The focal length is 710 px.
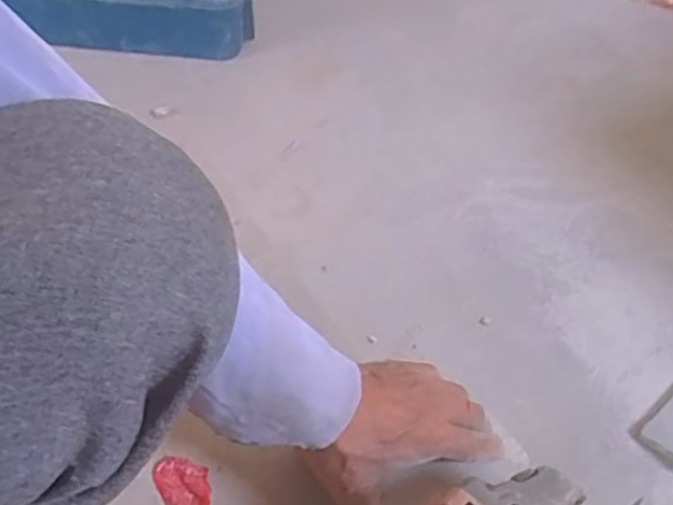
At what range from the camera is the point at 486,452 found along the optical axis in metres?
0.485

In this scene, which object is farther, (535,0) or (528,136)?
(535,0)

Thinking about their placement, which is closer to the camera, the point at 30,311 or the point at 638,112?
the point at 30,311

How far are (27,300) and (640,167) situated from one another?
797 mm

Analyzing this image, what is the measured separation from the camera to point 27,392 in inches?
8.42

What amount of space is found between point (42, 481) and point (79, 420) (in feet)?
0.095

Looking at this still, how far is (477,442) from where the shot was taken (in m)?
0.483

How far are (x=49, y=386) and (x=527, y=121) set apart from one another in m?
0.768

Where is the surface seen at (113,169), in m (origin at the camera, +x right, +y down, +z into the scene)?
(-0.066, -0.025, 0.217)

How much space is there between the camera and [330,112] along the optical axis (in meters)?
0.838

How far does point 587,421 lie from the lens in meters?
0.593

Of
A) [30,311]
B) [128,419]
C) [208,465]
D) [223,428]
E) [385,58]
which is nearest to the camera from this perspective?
[30,311]

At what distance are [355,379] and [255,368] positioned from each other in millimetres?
70

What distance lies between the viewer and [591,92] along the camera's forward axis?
3.163ft

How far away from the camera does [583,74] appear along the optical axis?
99.4 cm

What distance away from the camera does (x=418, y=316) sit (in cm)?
65.9

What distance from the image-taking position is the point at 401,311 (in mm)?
660

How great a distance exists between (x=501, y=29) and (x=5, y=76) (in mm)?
858

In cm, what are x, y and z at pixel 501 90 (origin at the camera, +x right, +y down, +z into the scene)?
(21.4, -20.9, 91.9)

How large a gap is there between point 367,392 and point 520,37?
72.6 centimetres

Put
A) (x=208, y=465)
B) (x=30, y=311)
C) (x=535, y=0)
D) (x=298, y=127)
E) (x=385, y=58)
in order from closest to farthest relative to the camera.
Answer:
(x=30, y=311) → (x=208, y=465) → (x=298, y=127) → (x=385, y=58) → (x=535, y=0)

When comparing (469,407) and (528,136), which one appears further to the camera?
(528,136)

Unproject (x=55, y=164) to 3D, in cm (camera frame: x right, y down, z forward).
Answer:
(-8.0, -2.5, 21.0)
